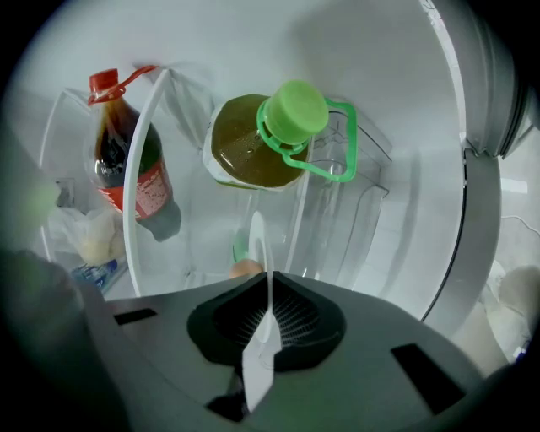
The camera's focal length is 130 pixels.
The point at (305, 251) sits 14 cm from the camera.
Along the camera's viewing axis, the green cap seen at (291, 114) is 5 cm out.
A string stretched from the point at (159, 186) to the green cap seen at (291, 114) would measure 19 cm.
